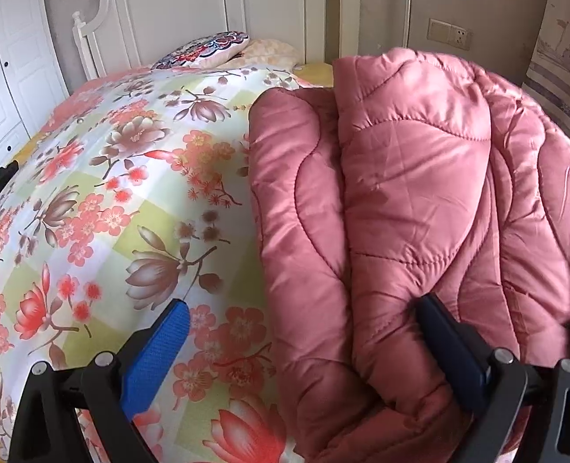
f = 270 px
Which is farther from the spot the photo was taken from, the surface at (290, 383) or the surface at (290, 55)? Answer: The surface at (290, 55), it's more distant.
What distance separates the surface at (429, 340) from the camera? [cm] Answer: That's 8.5 cm.
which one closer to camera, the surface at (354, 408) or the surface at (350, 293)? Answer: The surface at (354, 408) is the nearer one.
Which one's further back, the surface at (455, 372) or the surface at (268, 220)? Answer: The surface at (268, 220), I'd say.
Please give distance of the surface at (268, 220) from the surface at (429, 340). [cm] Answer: ~8.2 cm
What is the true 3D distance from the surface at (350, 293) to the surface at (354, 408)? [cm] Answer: Around 4.7 cm.
